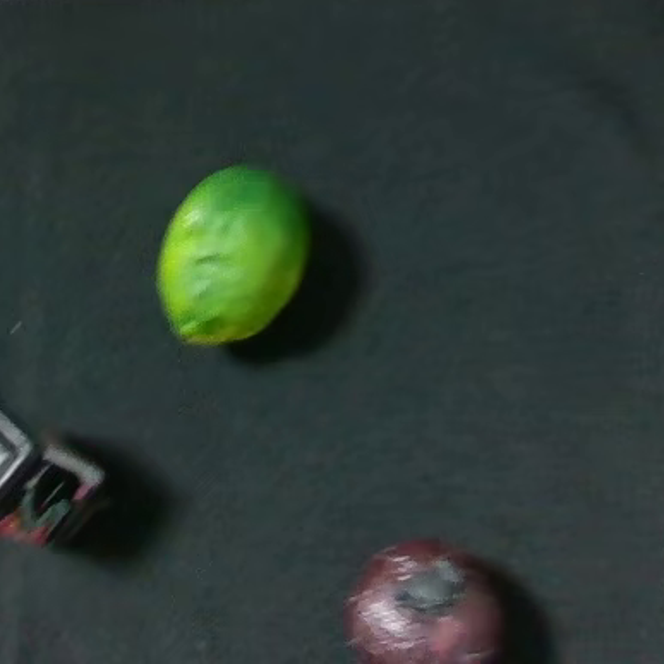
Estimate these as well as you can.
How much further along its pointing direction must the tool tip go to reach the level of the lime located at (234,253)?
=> 319 millimetres
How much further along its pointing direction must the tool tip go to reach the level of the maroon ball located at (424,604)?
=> 208 millimetres
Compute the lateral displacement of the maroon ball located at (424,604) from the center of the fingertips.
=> Right by 63 millimetres
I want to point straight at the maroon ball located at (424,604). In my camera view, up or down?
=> Down
